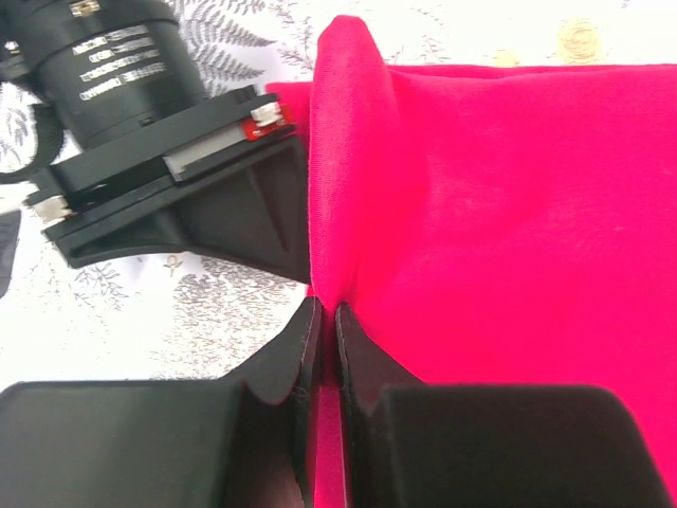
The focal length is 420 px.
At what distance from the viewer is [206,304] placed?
23.6 cm

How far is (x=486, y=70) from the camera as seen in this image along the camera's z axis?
205 millimetres

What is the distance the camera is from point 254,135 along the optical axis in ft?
0.525

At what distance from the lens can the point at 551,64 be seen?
0.211 metres

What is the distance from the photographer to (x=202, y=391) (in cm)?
3.4

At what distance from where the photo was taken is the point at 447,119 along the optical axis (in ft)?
0.578

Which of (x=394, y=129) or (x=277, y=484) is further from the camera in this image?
(x=394, y=129)

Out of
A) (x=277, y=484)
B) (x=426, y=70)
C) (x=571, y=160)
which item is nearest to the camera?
(x=277, y=484)

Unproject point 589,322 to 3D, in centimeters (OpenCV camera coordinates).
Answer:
(10.6, 2.6, 16.8)

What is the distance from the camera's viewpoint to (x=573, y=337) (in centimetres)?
16.8

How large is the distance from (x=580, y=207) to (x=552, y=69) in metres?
0.079

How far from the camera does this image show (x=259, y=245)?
18.3cm

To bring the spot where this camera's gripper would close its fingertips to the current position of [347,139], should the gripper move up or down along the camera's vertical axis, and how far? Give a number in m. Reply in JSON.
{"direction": "up", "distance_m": 0.059}

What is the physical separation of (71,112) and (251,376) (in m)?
0.127

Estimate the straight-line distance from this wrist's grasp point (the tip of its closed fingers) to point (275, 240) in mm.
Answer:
50

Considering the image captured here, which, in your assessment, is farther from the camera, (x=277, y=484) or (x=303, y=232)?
(x=303, y=232)

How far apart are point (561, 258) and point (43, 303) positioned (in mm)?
284

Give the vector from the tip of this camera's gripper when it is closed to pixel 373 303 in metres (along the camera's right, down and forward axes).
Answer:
(0.019, 0.000, 0.014)

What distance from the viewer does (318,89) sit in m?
0.154

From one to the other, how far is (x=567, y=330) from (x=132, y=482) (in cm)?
17.8

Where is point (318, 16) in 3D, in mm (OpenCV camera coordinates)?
(-6, -135, 230)

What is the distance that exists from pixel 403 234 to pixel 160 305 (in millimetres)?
152

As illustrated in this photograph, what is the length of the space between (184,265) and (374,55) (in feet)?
0.502

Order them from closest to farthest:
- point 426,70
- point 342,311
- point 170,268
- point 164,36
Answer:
point 342,311, point 164,36, point 426,70, point 170,268

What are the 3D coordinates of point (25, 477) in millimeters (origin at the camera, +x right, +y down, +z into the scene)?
(-22, 16, 29)

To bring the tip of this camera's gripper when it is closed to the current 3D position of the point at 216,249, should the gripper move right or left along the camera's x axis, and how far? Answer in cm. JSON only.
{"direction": "left", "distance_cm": 4.6}

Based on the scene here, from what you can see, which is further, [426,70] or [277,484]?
[426,70]
